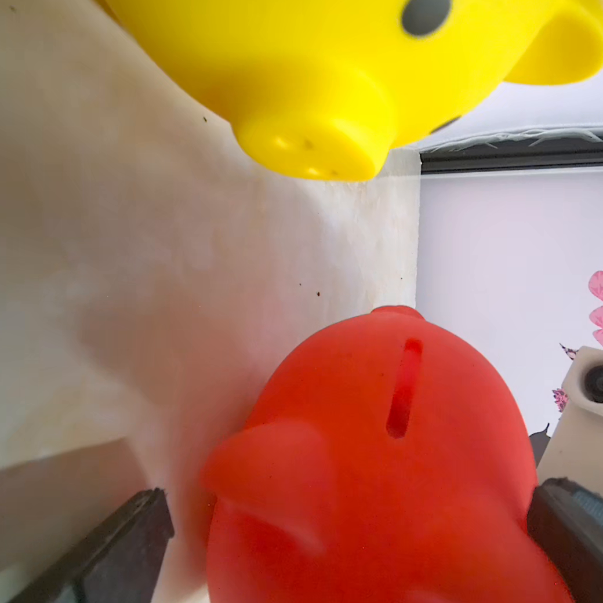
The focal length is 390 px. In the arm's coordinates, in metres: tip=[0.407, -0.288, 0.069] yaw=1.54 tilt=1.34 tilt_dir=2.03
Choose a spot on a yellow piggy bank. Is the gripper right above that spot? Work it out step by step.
Yellow piggy bank: at (295, 49)
Going straight down, the gripper lands at: (344, 512)
Gap right in the picture ≈ -0.036 m
Gap up in the picture ≈ 0.086 m
Picture right, in the arm's axes = (cos(yaw), sin(yaw)) = (cos(1.54), sin(1.54)) = (0.031, 1.000)
Picture up, in the arm's axes = (-sin(yaw), cos(yaw)) = (-1.000, 0.031)
Move = gap right × picture right + gap up × picture up = -0.036 × (0.031, 1.000) + 0.086 × (-1.000, 0.031) = (-0.087, -0.033) m
Goal = tip + move = (0.407, -0.288) + (-0.087, -0.033) = (0.320, -0.321) m
Length of the move = √((-0.087)² + (-0.033)²) = 0.093 m
Lined up (within 0.02 m)? 0.093 ≥ 0.02, so no
